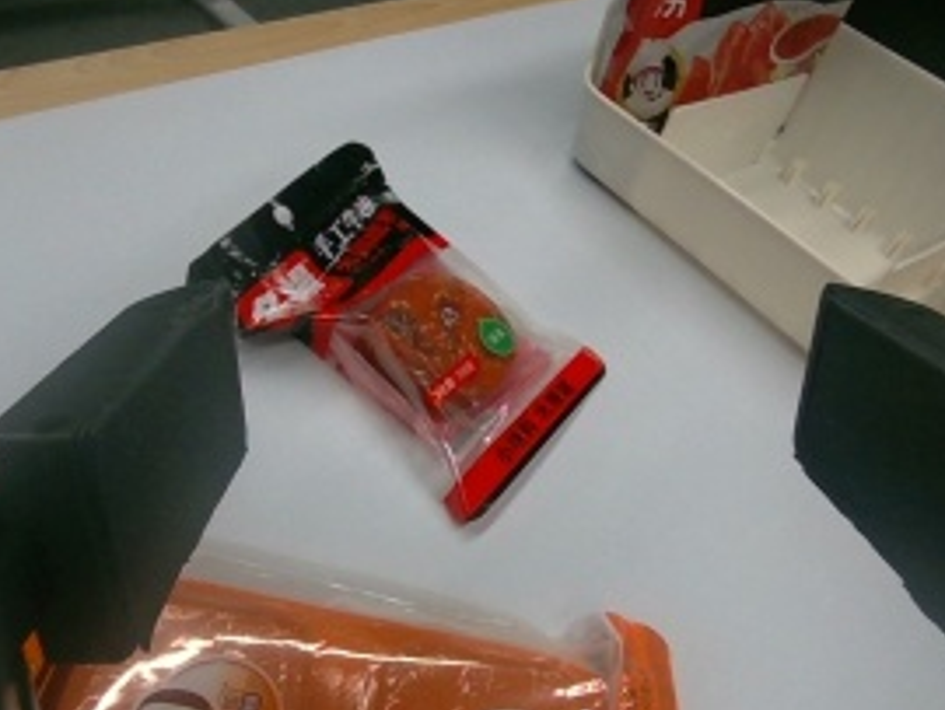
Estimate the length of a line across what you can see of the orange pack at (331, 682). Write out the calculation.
True size: about 17.8 cm
Edge pixels: (47, 682), (670, 682)
Size in pixels = 670 - 47 = 623 px
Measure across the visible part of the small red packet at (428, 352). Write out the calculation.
True size: about 14.5 cm
Edge pixels: (267, 208), (538, 450)
Size in pixels = sqrt((538 - 267)^2 + (450 - 208)^2) = 363 px
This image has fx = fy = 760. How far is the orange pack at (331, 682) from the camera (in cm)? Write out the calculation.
Depth = focal length * true size / size in pixels = 760 * 17.8 / 623 = 21.7 cm
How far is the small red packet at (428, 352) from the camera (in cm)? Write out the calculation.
Depth = focal length * true size / size in pixels = 760 * 14.5 / 363 = 30.4 cm
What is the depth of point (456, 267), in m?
0.331
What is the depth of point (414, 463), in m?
0.282
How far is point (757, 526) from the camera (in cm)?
29.6
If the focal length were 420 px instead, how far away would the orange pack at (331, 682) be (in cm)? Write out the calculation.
Depth = focal length * true size / size in pixels = 420 * 17.8 / 623 = 12.0 cm
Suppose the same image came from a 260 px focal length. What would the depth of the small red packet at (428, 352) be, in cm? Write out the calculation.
Depth = focal length * true size / size in pixels = 260 * 14.5 / 363 = 10.4 cm
